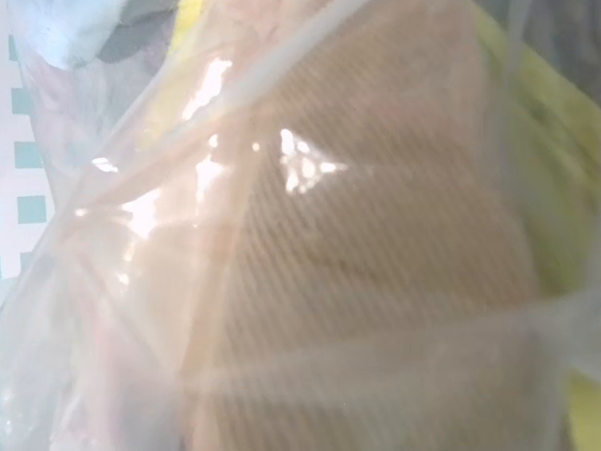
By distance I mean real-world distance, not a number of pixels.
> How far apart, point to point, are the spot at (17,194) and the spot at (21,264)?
2.9 inches
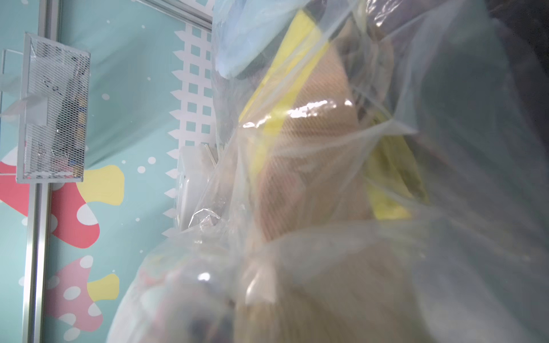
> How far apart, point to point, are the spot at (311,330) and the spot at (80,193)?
25.9 inches
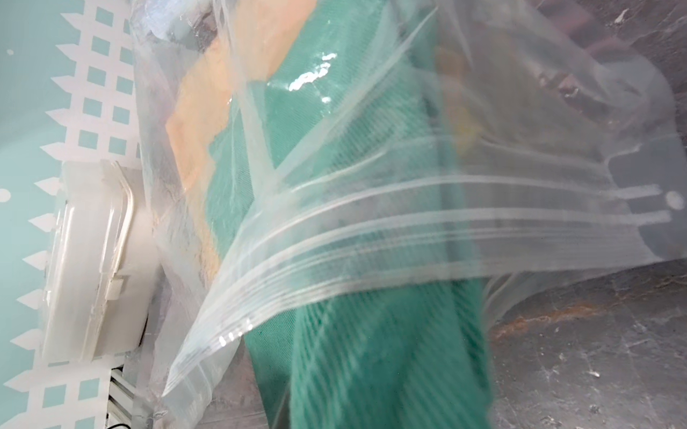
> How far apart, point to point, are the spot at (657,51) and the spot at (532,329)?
5.8 inches
